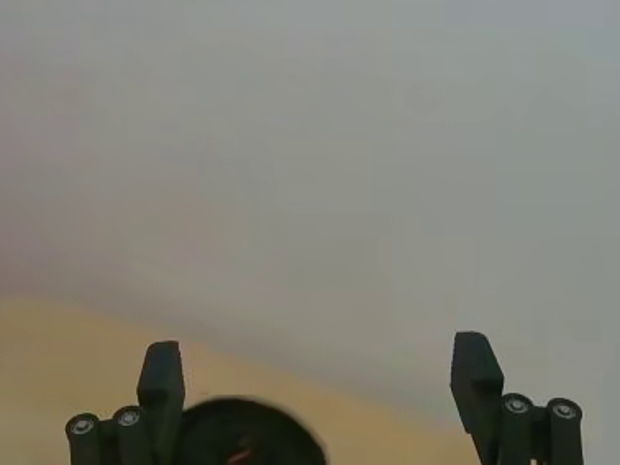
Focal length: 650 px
delta depth the point at (x=278, y=310) vs the point at (x=58, y=388)? -> 70 mm
What depth does the camera see the point at (x=573, y=213) at? -> 411 mm
Give the depth of the point at (x=194, y=195) relative to the camera. -> 405 mm
What's the depth to the point at (x=525, y=5)? -> 364 mm
does the point at (x=4, y=431) sit further than 600 mm away from the lens -> no
How far is the point at (x=94, y=2) from me, looking through this camera? -> 358 mm
